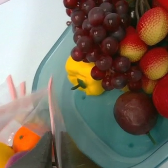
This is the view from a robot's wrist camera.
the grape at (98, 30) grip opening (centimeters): 2.0
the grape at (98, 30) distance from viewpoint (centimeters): 24.7
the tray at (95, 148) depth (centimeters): 31.9
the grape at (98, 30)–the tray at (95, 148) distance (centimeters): 17.9
